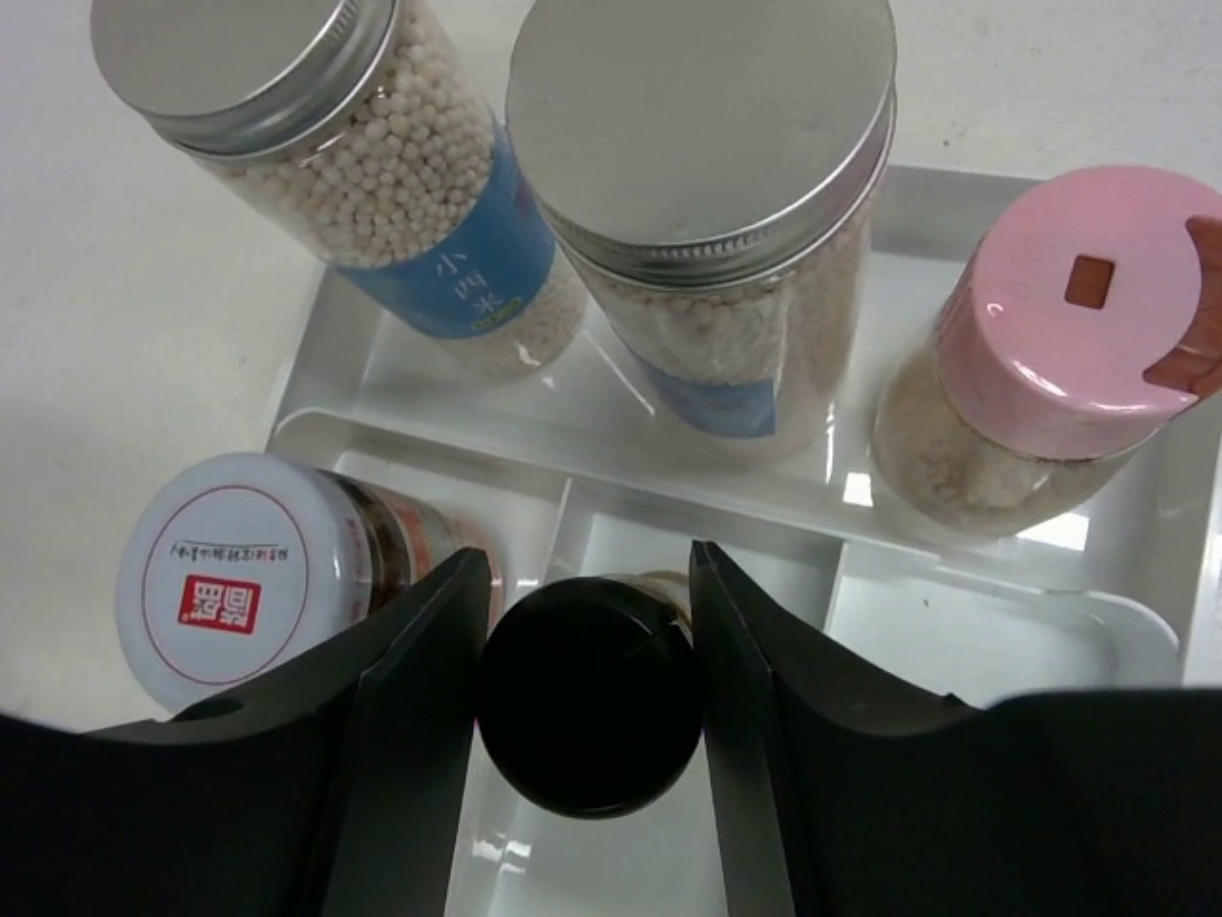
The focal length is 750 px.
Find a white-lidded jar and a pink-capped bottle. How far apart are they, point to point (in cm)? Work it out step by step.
White-lidded jar: at (701, 142), depth ~ 10.5 cm
Pink-capped bottle: at (1075, 339), depth ~ 12.8 cm
Gap in the image plane ~ 7.1 cm
Depth gap = 12.8 - 10.5 = 2.3 cm
Straight-line distance = sqrt(gap in the image plane**2 + depth gap**2) = sqrt(7.1**2 + 2.3**2) = 7.5 cm
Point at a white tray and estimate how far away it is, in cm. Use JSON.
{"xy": [1037, 610], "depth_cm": 21.3}
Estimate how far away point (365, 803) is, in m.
0.077
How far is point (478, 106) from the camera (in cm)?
17.5
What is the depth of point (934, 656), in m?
0.218
